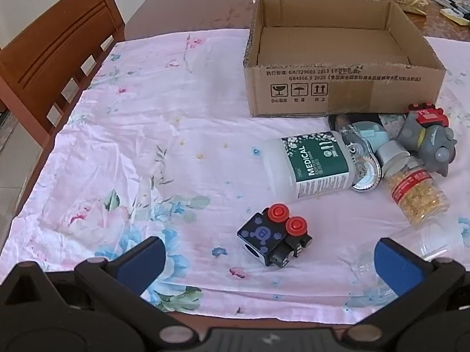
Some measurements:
Before the grasp: does the small black toy at pixel x=273, y=235 fit within a 5 in grip aperture?
Answer:
yes
The small black toy at pixel x=273, y=235 and the pink flowered cloth at pixel x=158, y=148: distance? (Unit: inches)
Answer:
around 7.5 in
Depth check: which is nearer the camera, the pink flowered cloth or the small black toy at pixel x=273, y=235?
Answer:
the small black toy
